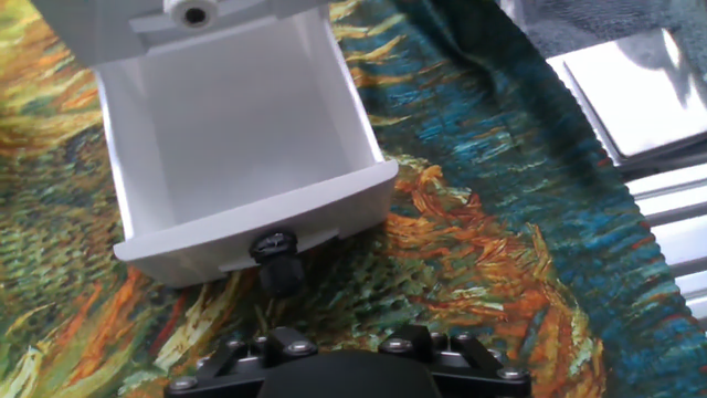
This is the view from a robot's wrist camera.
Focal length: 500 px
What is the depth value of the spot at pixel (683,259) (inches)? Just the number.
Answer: 14.6
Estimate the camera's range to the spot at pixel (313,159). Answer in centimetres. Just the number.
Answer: 39.8
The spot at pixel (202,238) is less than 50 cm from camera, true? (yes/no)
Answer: Yes.
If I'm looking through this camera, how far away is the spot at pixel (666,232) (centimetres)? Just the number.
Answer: 37.9
